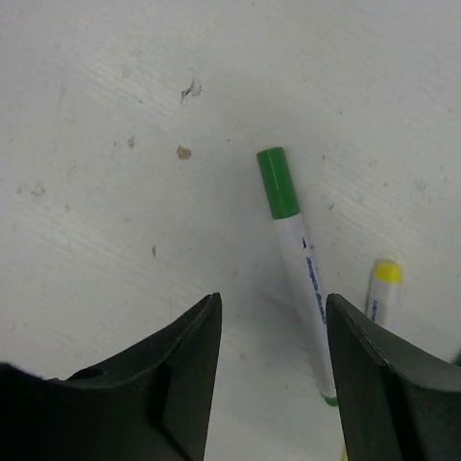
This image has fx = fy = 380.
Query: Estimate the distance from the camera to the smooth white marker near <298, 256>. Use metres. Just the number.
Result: 0.173
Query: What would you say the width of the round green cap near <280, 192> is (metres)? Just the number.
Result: 0.012
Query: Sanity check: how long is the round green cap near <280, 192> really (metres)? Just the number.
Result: 0.031
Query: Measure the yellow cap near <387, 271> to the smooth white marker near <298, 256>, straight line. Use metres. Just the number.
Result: 0.041
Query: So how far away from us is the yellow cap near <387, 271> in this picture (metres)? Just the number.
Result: 0.171
